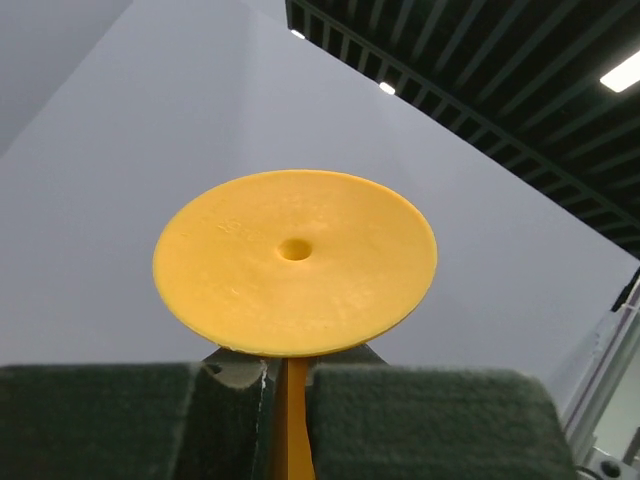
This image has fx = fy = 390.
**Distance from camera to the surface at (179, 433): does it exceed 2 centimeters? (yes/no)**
Yes.

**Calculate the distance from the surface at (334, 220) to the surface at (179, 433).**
8.0 centimeters.

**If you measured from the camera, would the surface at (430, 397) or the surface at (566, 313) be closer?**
The surface at (430, 397).

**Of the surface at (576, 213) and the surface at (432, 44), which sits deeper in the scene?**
The surface at (576, 213).

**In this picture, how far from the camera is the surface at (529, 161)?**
234.9 centimeters.

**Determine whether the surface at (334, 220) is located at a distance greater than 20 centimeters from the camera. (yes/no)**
No.

